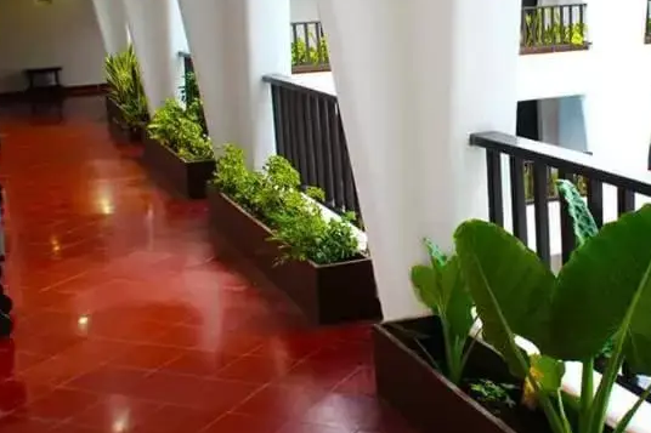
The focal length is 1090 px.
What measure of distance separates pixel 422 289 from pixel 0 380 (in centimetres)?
227

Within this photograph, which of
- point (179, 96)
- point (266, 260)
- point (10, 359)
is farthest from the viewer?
point (179, 96)

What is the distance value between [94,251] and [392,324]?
141 inches

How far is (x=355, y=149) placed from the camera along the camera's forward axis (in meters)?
5.11

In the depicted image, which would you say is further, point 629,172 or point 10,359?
point 10,359

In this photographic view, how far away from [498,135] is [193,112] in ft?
21.8

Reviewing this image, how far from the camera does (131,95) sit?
537 inches

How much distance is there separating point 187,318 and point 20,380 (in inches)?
40.8

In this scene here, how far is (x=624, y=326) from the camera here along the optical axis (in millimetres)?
3039

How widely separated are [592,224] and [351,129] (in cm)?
179

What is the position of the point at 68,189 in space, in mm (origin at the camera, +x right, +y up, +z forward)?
(-2385, 262, 10541)

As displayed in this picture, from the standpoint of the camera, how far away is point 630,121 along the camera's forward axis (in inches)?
605

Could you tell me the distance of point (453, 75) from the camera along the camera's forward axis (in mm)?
4613

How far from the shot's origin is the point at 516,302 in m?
3.36

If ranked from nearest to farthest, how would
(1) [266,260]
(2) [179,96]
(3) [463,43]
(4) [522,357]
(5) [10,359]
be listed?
(4) [522,357] < (3) [463,43] < (5) [10,359] < (1) [266,260] < (2) [179,96]

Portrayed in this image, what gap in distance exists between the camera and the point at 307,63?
47.1 ft

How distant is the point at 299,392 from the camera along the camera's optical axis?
4.99 m

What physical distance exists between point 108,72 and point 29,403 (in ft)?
33.7

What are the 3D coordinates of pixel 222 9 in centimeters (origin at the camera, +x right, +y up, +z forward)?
(-83, 169, 894)

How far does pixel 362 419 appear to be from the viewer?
4639 millimetres

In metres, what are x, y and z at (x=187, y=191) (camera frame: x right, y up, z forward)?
(-1.19, 0.23, 9.72)

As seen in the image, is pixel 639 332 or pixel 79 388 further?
pixel 79 388

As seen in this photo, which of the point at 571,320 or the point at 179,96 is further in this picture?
the point at 179,96
